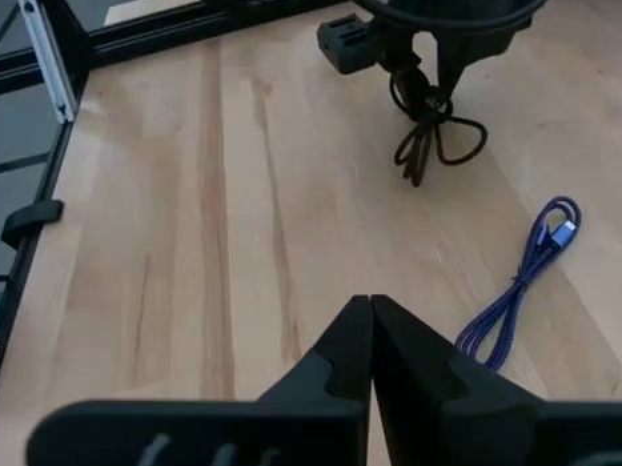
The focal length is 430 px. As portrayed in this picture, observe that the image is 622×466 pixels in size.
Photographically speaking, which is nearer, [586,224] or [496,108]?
[586,224]

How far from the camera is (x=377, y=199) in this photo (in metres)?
0.36

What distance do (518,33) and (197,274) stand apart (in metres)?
0.41

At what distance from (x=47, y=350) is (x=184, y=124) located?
25.6cm

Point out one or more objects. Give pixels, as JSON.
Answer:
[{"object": "blue-purple cable", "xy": [524, 281]}]

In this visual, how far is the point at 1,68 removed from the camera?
1.987 feet

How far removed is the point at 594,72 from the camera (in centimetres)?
39.2

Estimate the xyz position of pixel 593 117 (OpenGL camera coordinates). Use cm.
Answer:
(24.1, 9.8, -36.0)

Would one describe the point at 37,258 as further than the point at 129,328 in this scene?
Yes

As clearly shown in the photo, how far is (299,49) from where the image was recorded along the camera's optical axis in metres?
0.51

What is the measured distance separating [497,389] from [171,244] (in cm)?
34.5

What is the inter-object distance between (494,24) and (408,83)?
0.313ft

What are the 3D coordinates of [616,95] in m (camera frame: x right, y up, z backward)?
(0.268, 0.121, -0.370)

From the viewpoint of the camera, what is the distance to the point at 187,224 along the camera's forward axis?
38.2 cm

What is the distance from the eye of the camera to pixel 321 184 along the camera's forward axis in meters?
0.38

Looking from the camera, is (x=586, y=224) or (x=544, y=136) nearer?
(x=586, y=224)

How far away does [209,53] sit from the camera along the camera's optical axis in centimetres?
54.9

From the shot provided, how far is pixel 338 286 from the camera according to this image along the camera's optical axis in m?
0.32
